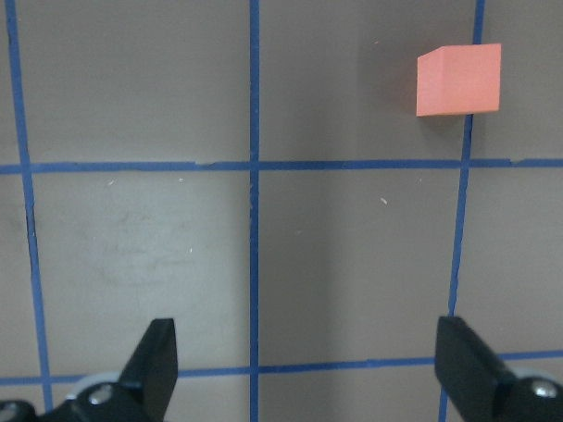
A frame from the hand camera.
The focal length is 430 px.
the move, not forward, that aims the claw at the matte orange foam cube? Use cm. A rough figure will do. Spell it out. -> Sixteen centimetres right / twelve centimetres up
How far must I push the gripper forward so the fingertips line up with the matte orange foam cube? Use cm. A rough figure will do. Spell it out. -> Twenty-nine centimetres
